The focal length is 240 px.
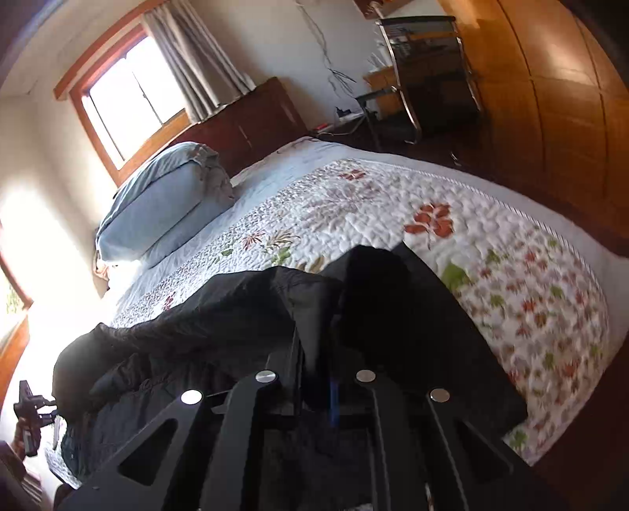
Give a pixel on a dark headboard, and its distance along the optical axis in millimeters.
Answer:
(244, 130), 1657 millimeters

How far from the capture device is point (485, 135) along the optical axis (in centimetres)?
95.5

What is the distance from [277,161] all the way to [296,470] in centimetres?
139.4

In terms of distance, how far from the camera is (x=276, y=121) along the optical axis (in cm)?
168.5

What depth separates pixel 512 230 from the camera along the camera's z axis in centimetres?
20.5

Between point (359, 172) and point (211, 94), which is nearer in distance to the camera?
point (359, 172)

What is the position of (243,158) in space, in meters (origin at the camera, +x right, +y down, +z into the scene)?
(-0.565, -0.887, 1.754)

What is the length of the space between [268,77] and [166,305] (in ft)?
6.512

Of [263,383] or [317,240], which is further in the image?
[317,240]

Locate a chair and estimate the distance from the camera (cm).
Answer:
(429, 75), 74.2 cm

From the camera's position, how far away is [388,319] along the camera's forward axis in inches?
7.23

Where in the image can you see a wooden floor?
(558, 98)

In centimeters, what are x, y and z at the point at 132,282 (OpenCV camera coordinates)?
(-101.9, 7.6, 108.4)

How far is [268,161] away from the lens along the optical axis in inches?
58.20

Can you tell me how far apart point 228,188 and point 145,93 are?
1.693 m

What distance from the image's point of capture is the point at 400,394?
0.066 metres

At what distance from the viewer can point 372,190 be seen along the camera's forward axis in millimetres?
428

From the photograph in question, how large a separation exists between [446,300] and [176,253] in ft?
3.584

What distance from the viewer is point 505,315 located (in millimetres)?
150

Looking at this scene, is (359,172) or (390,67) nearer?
(359,172)

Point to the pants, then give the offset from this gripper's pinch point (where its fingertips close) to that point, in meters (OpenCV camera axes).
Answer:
(377, 299), offset (0.052, -0.011, 0.069)
